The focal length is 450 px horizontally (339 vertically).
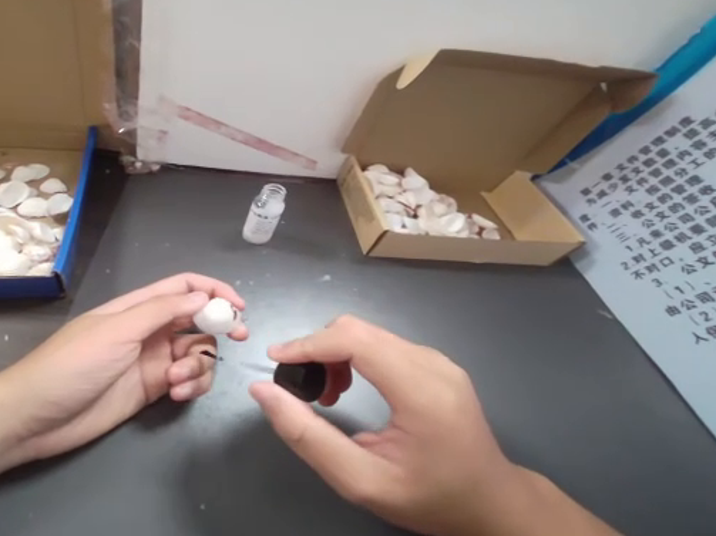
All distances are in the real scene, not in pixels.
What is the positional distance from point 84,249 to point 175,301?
0.136 metres

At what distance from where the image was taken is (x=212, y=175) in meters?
0.395

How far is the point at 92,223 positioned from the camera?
1.020ft

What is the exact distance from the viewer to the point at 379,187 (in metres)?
0.402

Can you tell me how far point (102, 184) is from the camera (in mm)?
341

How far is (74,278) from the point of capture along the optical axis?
0.280m

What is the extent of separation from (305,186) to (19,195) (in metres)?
0.255

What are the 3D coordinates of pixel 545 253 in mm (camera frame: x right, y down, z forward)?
(150, -22, 439)

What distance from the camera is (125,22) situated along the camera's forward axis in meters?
0.246

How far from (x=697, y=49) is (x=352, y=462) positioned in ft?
1.436

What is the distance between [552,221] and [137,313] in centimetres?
37.0

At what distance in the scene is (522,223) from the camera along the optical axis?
1.535 ft

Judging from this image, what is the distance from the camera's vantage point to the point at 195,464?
0.242 meters

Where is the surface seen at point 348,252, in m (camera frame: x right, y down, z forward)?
(-0.009, -0.018, 0.387)

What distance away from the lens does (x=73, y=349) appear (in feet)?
0.619

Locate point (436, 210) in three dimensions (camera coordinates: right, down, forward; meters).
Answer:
(0.065, -0.069, 0.421)
